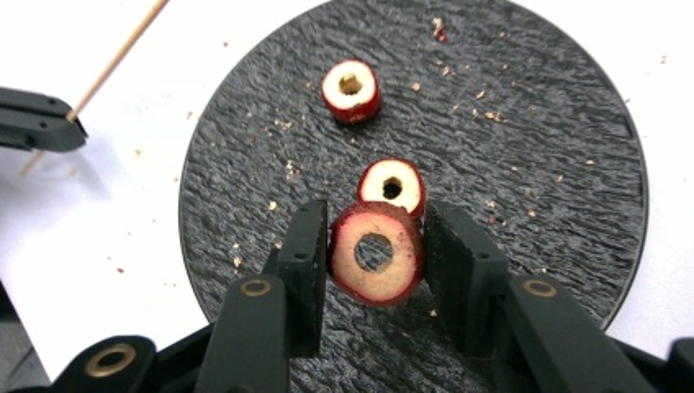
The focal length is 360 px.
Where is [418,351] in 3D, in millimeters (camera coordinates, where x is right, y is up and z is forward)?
(30, -64, 147)

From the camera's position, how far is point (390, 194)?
16.2 cm

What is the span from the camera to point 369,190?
156 mm

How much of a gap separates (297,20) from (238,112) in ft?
0.200

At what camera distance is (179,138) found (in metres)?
0.223

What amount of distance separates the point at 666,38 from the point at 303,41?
18.2cm

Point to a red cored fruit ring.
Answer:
(377, 252)

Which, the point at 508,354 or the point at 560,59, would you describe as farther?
the point at 560,59

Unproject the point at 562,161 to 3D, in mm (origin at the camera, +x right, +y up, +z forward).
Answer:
(94, 15, 154)

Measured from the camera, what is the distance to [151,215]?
213mm

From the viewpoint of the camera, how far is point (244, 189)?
18.6cm

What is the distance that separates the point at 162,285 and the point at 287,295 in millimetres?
161

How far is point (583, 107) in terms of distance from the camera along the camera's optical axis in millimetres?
154

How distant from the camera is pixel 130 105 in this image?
24.0 cm

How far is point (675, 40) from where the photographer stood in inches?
6.76

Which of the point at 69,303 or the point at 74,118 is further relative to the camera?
the point at 69,303

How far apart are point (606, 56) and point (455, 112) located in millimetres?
82

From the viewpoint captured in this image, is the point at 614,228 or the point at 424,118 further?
the point at 424,118
